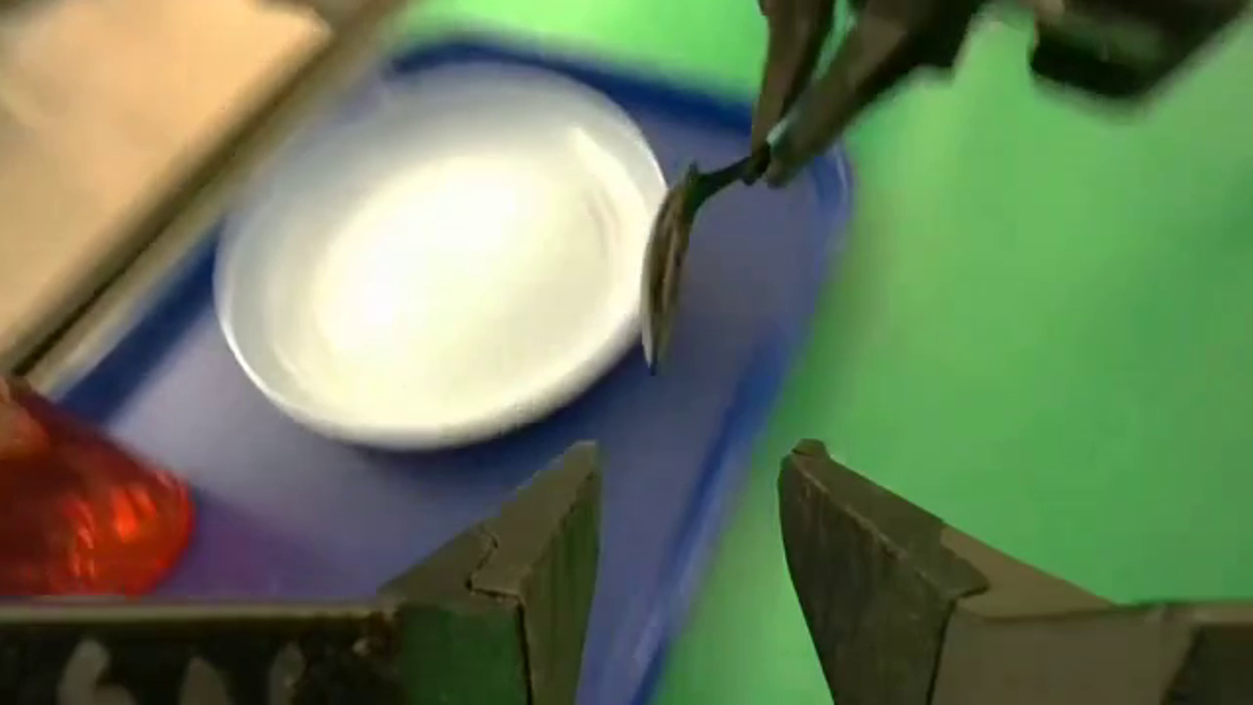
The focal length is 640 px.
What are the camera-frame x, y, z coordinates of the translucent red cup, in cm? The axes are x right, y down, z forward.
Answer:
[-24.2, 7.2, 28.5]
